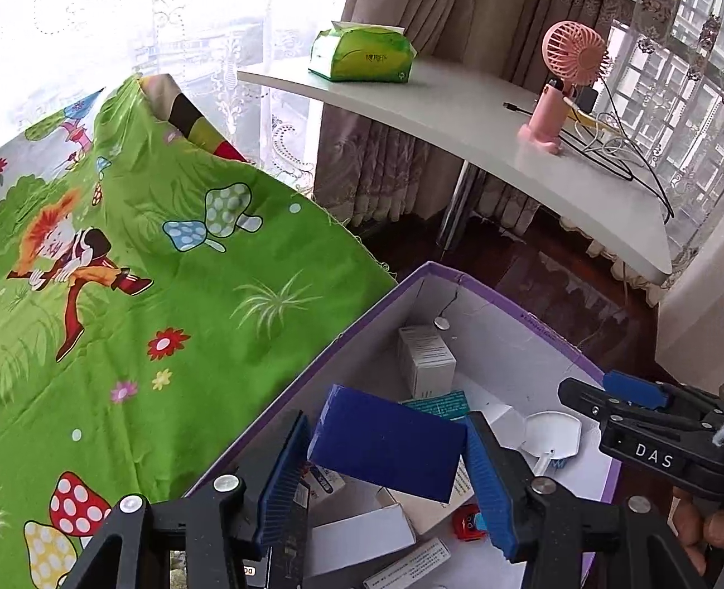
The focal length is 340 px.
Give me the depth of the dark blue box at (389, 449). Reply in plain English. 9.5 cm or so.
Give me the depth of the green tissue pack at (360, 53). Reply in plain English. 39.7 cm or so.
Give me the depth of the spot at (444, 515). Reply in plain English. 22.2 cm or so.
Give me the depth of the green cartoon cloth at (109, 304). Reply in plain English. 25.1 cm or so.
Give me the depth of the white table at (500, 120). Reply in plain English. 41.3 cm or so.
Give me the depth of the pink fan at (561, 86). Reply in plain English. 31.6 cm or so.
